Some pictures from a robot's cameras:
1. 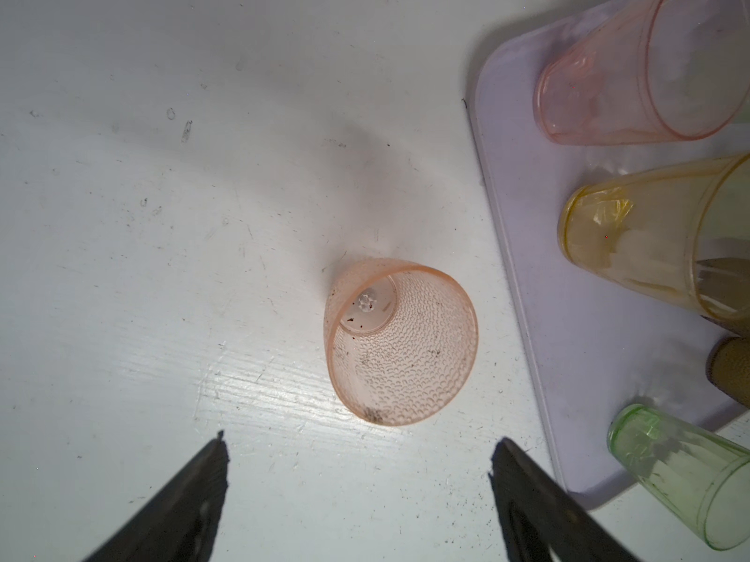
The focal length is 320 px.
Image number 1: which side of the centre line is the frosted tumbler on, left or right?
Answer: right
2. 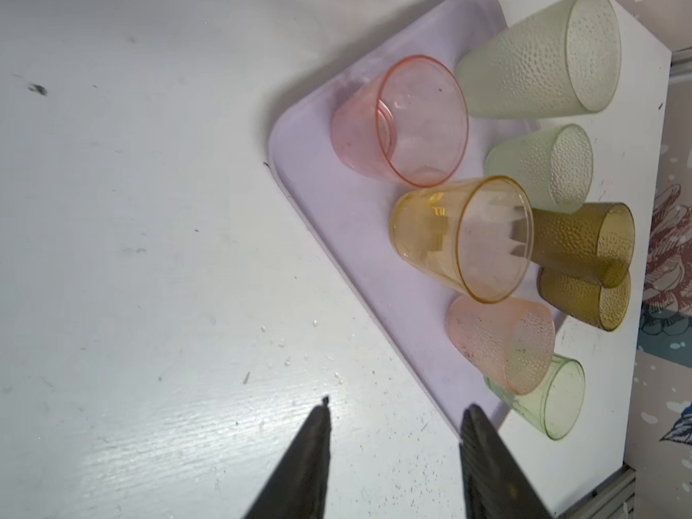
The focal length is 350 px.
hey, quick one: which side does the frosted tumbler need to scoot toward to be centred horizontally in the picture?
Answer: left
